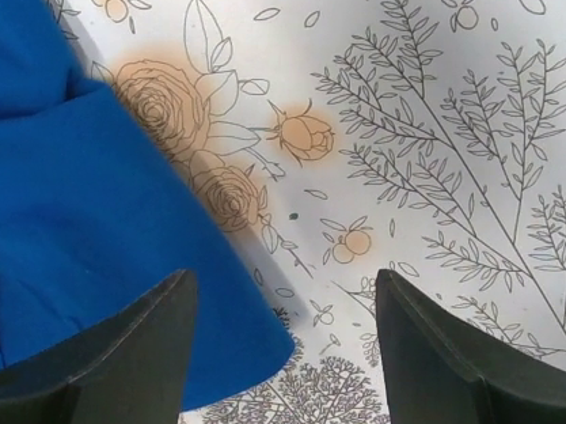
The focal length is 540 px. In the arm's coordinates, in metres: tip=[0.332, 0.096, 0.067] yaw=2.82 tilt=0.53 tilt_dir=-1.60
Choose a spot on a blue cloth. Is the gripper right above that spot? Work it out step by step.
Blue cloth: pixel (19, 208)
Going straight down, the gripper lands at: (310, 212)
Error right in the picture ~ -0.107 m
Error up in the picture ~ 0.001 m
Picture right, in the arm's axes = (cos(yaw), sin(yaw)) = (cos(2.82), sin(2.82)) = (-0.949, 0.316)
Picture up, in the arm's axes = (-sin(yaw), cos(yaw)) = (-0.316, -0.949)
Move = error right * picture right + error up * picture up = -0.107 * (-0.949, 0.316) + 0.001 * (-0.316, -0.949) = (0.101, -0.035) m
Target = tip + move = (0.332, 0.096) + (0.101, -0.035) = (0.433, 0.061) m
Distance to move = sqrt(0.101**2 + (-0.035)**2) = 0.107 m
Lined up (within 0.02 m)? 0.107 >= 0.02, so no
